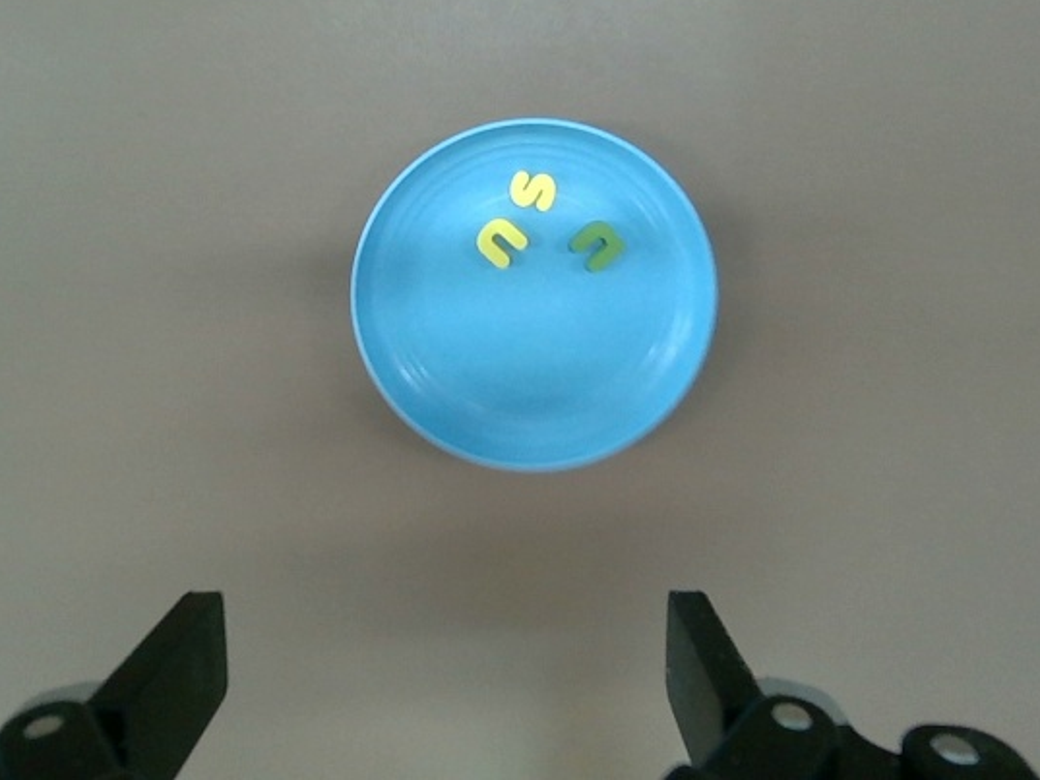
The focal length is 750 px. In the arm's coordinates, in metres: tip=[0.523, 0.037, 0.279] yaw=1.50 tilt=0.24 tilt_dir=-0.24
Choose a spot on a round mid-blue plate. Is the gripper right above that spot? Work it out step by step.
Round mid-blue plate: pixel (535, 281)
Going straight down, the gripper lands at: (495, 282)
Gap right in the picture ~ 0.022 m
Gap up in the picture ~ 0.001 m
Picture right, in the arm's axes = (cos(yaw), sin(yaw)) = (cos(1.50), sin(1.50)) = (0.071, 0.997)
Picture up, in the arm's axes = (-sin(yaw), cos(yaw)) = (-0.997, 0.071)
Move = gap right * picture right + gap up * picture up = 0.022 * (0.071, 0.997) + 0.001 * (-0.997, 0.071) = (0.001, 0.022) m
Goal = tip + move = (0.523, 0.037) + (0.001, 0.022) = (0.524, 0.059) m
Length of the move = sqrt(0.001**2 + 0.022**2) = 0.022 m
Lined up (within 0.02 m)? 0.022 >= 0.02, so no
